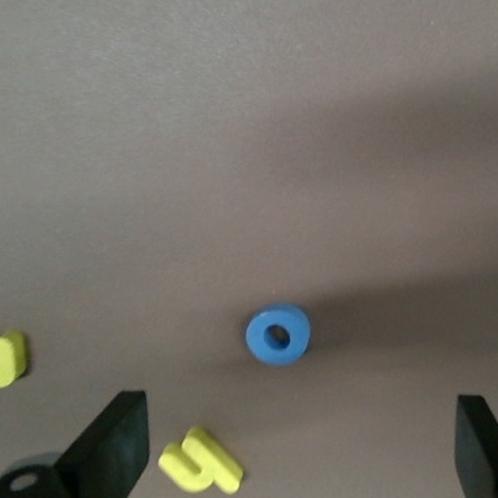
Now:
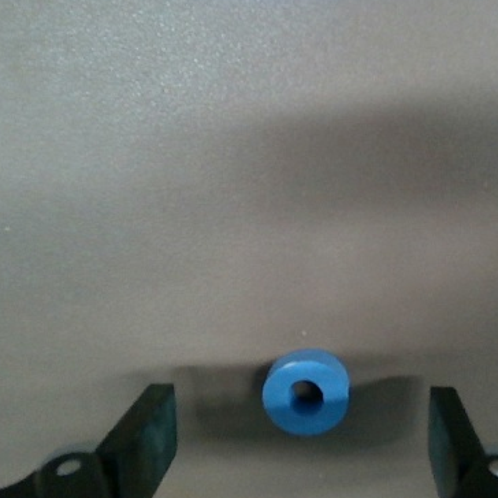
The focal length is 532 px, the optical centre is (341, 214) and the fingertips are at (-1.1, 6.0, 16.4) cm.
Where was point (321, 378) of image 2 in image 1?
[287, 323]
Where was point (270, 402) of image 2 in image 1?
[251, 341]
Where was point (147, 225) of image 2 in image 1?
[155, 220]
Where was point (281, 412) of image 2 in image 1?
[260, 348]
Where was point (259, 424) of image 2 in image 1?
[244, 356]
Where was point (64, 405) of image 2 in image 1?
[106, 355]
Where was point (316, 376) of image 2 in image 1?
[283, 322]
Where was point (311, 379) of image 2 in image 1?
[279, 324]
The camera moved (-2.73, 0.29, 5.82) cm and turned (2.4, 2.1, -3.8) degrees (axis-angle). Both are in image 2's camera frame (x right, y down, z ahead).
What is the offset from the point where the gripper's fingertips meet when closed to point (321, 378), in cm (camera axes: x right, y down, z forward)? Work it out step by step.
In image 1: (287, 323)
Lens distortion: small
Corrected for the turn = (287, 323) rotated by (-2.4, -2.1, 3.8) degrees = (259, 342)
Parallax in x = 259 - 321 = -62 px
Pixels from centre = 259 - 341 = -82 px
Depth = (focal length · move right - pixels from centre · move ahead) / parallax = (532 · (-2.73) - (-82) · 5.82) / (-62) = (-1452.36 - (-477.24)) / (-62) = -975.12 / (-62) = 15.7 cm
Right of the camera = (x - centre x) · depth / focal length = (321 - 341) · 15.7 / 532 = -0.6 cm
Down from the camera = (y - centre y) · depth / focal length = (378 - 214) · 15.7 / 532 = 4.8 cm
From the fingertips = (right, down, depth) - fingertips = (-0.6, 4.8, 15.7) - (-1.1, 6.0, 16.4) = (0.5, -1.2, -0.7) cm
Would closing now pinch that exact spot? maybe
